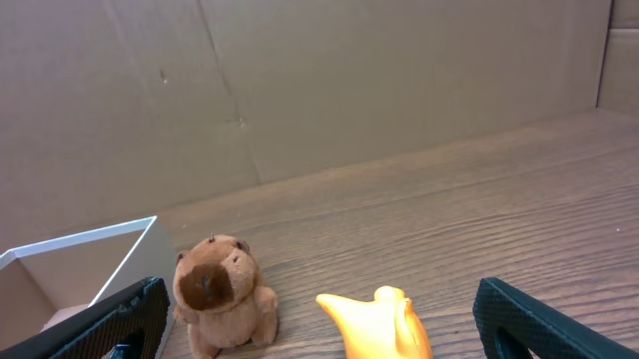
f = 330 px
Operator: How far in front of the tool tip does the brown plush animal at [217, 292] sit along the gripper's axis, ignoring sideways offset? No need to be exact.
Robot: roughly 128 millimetres
Operator: Describe the move, relative to the hand, that would put the fingertips at the yellow duck toy at [384, 324]. No need to be exact.
Robot: right by 47 millimetres, down by 115 millimetres, forward by 91 millimetres
Operator: In order to align with the brown plush animal at [217, 292], should the arm translate left or right?
Robot: left
